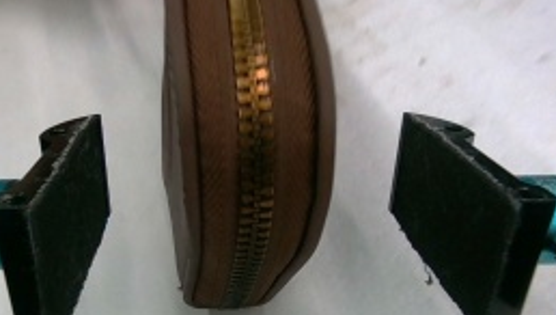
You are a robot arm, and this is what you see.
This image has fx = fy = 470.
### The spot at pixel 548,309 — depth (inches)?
4.8 in

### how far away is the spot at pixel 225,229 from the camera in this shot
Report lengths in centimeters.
9.1 cm

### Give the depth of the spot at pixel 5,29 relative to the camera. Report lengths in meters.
0.245 m

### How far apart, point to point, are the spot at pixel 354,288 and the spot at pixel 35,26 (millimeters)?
215 mm

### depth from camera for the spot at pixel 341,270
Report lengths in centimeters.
13.6 cm

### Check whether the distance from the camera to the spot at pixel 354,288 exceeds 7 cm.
yes

